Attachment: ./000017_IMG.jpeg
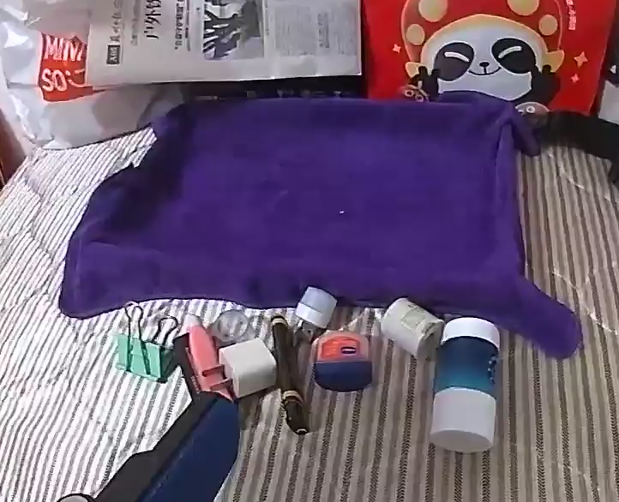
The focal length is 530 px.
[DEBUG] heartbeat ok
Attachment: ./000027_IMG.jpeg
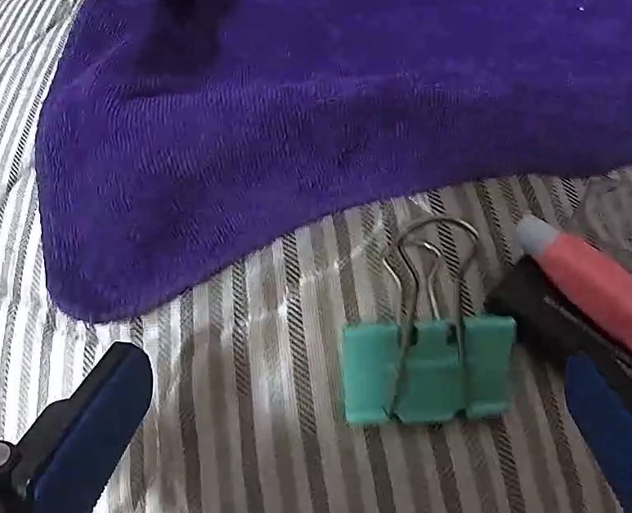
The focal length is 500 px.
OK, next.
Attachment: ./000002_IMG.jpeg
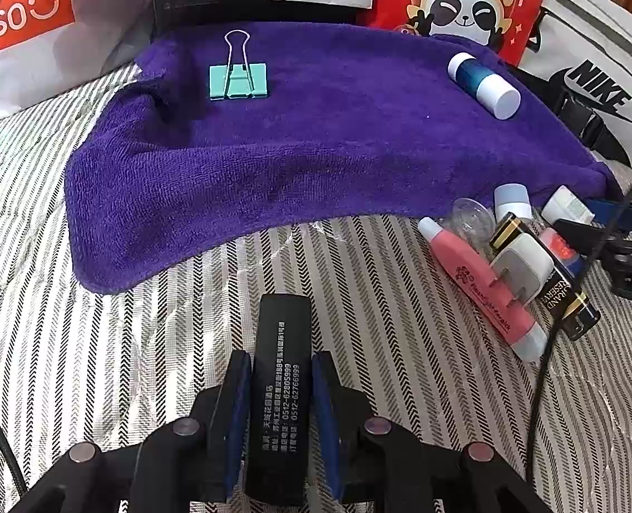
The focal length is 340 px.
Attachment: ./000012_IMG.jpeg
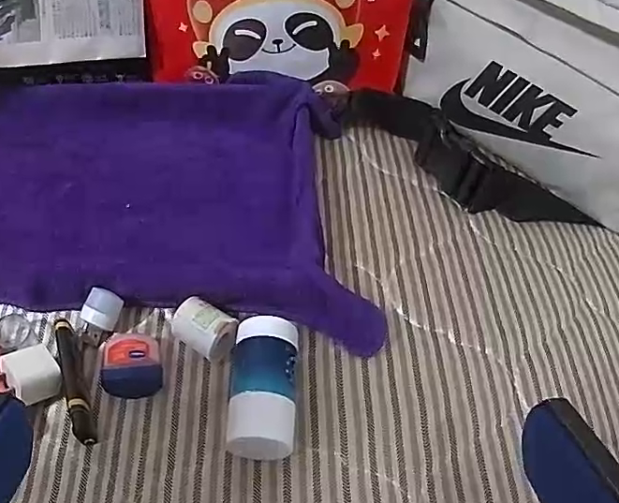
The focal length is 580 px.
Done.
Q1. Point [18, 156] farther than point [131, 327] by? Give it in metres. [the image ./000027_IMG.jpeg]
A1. 0.038

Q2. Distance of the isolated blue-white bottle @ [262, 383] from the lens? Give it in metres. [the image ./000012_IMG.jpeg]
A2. 0.296

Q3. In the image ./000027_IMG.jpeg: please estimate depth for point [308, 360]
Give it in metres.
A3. 0.132

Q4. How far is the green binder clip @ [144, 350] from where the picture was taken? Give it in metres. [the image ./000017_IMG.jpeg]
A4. 0.357

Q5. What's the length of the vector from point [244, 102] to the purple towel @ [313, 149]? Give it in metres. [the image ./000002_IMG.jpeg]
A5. 0.110

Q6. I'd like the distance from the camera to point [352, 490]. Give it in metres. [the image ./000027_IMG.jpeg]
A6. 0.114

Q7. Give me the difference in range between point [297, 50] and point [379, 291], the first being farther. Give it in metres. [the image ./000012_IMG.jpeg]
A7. 0.090

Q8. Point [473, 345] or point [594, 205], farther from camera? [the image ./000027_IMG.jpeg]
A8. point [594, 205]

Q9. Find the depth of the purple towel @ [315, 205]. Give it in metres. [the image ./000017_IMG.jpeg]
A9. 0.440

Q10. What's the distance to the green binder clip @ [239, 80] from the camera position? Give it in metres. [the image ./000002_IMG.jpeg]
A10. 0.219

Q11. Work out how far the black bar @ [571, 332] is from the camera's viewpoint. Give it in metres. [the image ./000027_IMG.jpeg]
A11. 0.117

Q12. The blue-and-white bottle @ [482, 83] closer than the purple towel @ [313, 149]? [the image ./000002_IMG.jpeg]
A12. no

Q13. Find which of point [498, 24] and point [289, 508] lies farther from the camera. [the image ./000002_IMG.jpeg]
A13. point [498, 24]

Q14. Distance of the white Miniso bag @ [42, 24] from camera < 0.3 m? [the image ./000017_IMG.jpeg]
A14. no

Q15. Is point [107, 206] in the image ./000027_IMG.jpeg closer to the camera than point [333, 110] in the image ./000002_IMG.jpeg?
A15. yes

